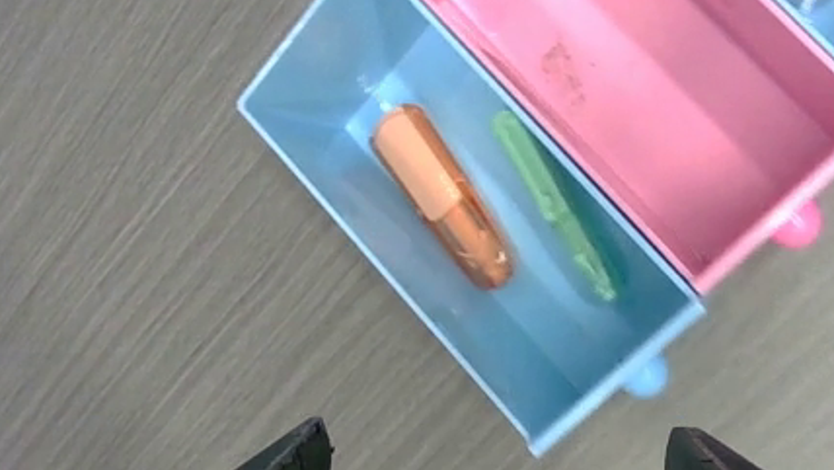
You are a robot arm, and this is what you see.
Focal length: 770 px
Q1. How far are the tips of the gripper jaws from the pink box located at column 644, row 49?
(a) 103 millimetres
(b) 146 millimetres
(c) 208 millimetres
A1. (c)

Q2. Camera distance of the light blue box located at column 548, row 348?
(a) 324 millimetres
(b) 200 millimetres
(c) 123 millimetres
A2. (a)

Q3. Camera-to-orange marker located at column 410, row 147 range?
(a) 175 millimetres
(b) 568 millimetres
(c) 1025 millimetres
(d) 315 millimetres
A3. (d)

Q4. Side offset from my fingertips to the light blue box located at column 548, row 348?
A4. 16 millimetres right

